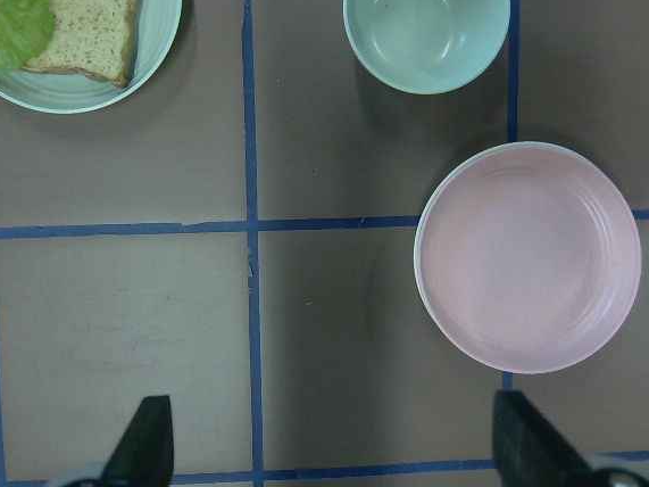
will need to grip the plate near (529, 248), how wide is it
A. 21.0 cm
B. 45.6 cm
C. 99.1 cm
A.
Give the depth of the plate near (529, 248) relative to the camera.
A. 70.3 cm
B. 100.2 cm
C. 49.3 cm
C.
